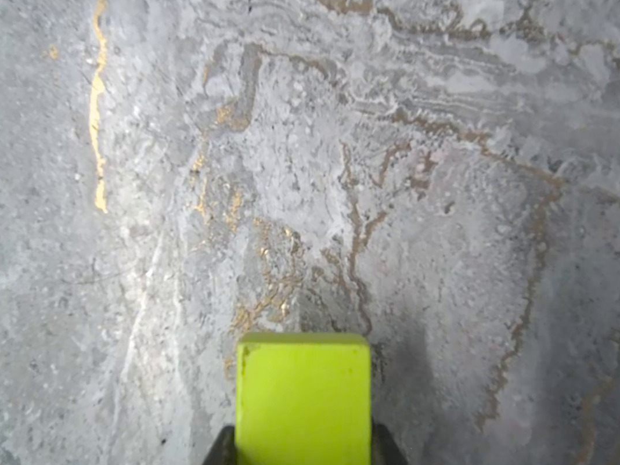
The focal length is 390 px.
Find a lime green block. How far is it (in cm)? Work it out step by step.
Location: (302, 421)
Endpoints: (237, 458), (369, 458)
Apparent span = 369 − 237 = 132 px
Real span ≈ 2.7 cm
Distance from the camera = focal length × real span ÷ apparent span = 390 × 2.7 ÷ 132 = 8.0 cm
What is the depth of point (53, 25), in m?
0.120
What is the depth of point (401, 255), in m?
0.119
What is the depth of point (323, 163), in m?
0.119
